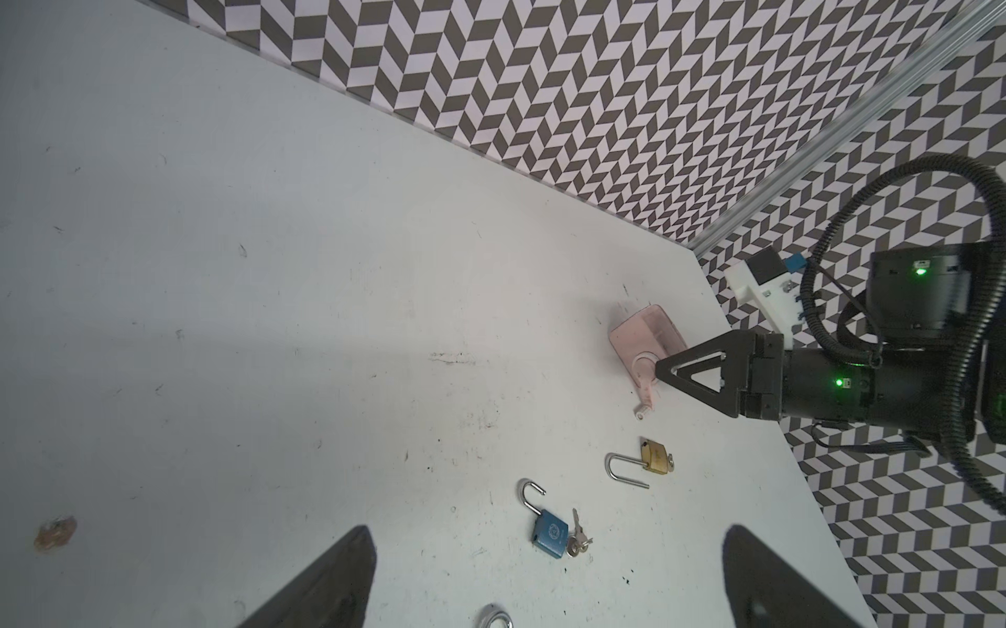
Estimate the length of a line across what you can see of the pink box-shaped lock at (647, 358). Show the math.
Real span ≈ 7.5 cm
Endpoints: (626, 368), (685, 342)
Apparent span = √((685 - 626)² + (368 - 342)²) = 64 px
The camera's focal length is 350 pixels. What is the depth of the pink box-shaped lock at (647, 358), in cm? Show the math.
Distance = focal length × real span / apparent span = 350 × 7.5 / 64 = 41.0 cm
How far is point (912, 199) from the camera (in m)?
0.56
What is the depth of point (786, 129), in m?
0.59
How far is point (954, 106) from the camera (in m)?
0.52
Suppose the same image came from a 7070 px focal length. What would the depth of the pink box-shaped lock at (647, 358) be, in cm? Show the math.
Distance = focal length × real span / apparent span = 7070 × 7.5 / 64 = 828.5 cm
